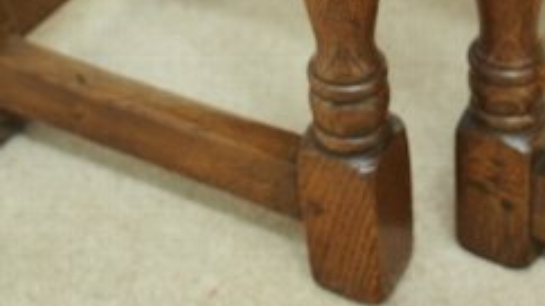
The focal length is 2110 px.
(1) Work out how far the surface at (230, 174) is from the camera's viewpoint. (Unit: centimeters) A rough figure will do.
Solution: Roughly 115 cm.
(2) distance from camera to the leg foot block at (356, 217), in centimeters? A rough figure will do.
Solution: Depth: 111 cm.
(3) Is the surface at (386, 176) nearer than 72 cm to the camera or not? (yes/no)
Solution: no
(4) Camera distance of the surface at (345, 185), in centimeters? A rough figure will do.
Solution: Roughly 110 cm from the viewpoint.
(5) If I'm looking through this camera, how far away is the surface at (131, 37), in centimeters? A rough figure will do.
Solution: Maybe 136 cm.
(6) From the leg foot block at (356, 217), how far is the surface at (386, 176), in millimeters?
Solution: They're about 26 mm apart.
